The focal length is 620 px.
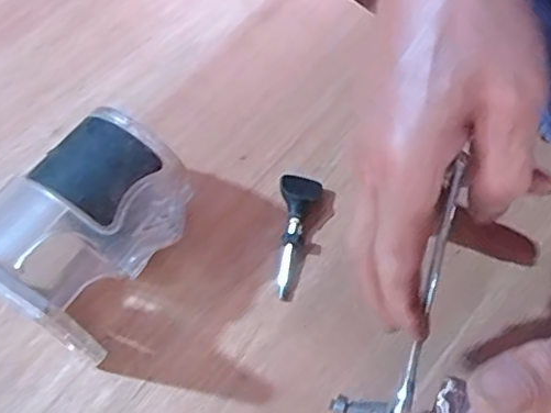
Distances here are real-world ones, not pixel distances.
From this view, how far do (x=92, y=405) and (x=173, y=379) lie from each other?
0.043m

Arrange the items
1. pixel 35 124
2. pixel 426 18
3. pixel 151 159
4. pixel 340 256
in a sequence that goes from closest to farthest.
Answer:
1. pixel 426 18
2. pixel 151 159
3. pixel 340 256
4. pixel 35 124

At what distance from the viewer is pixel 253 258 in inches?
14.38

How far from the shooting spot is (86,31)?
1.424ft

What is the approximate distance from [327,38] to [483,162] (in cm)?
22.8

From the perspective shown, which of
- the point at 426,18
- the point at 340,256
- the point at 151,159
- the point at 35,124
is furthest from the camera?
the point at 35,124

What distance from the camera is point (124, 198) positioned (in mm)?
316

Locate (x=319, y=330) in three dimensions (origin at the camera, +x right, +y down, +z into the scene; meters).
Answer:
(0.025, 0.070, 0.347)

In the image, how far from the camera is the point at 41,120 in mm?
408

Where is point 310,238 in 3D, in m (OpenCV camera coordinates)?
(0.021, 0.019, 0.369)

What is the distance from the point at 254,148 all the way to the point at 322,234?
0.071m

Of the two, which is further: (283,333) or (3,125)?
(3,125)

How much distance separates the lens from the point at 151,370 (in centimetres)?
34.5

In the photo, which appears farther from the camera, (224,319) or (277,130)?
(277,130)

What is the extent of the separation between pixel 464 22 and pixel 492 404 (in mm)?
123

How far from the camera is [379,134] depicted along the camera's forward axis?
0.223 m

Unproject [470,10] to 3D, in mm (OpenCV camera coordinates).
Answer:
(65, -65, 203)

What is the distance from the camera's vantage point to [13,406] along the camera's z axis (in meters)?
0.341

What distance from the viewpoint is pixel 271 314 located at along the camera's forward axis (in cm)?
35.2

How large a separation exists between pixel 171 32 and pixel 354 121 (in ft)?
0.462

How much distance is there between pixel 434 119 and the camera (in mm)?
209

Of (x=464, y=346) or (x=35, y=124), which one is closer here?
(x=464, y=346)

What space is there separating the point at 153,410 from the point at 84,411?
3.6cm
